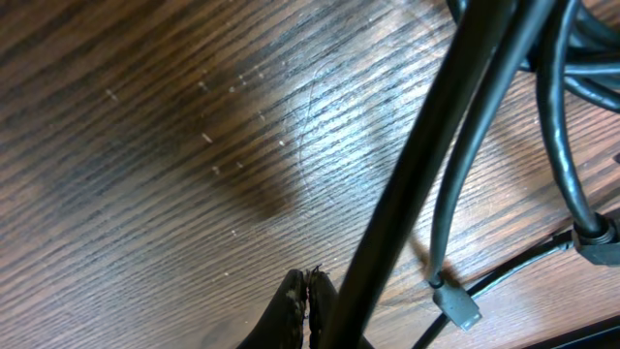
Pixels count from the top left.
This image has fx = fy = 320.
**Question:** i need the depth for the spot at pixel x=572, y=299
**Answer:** 192 mm

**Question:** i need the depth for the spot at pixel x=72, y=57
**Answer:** 64 mm

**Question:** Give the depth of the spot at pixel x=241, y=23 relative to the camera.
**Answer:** 65 mm

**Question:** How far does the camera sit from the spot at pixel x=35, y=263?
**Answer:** 102 mm

